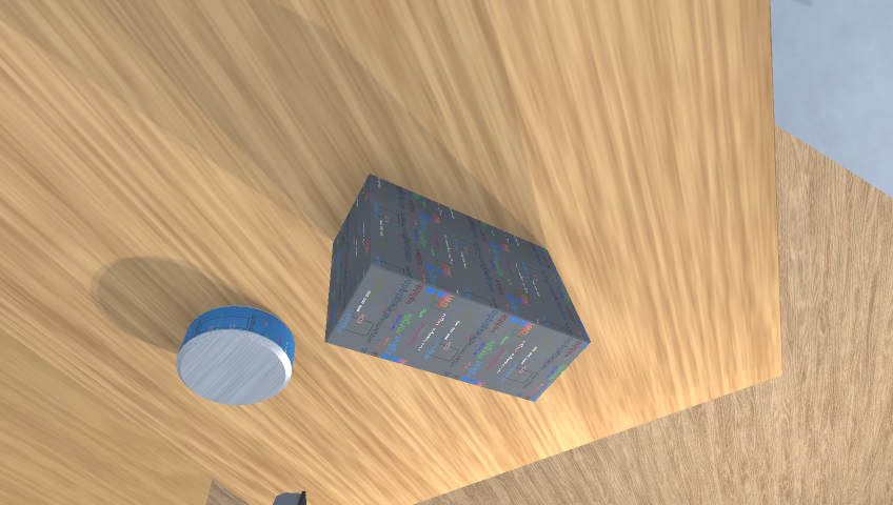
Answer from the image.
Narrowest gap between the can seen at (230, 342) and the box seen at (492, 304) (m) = 0.083
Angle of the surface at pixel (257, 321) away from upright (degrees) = 0
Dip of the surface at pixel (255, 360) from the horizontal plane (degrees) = 0
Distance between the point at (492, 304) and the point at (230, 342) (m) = 0.205
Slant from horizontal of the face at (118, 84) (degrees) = 0
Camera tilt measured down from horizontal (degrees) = 53
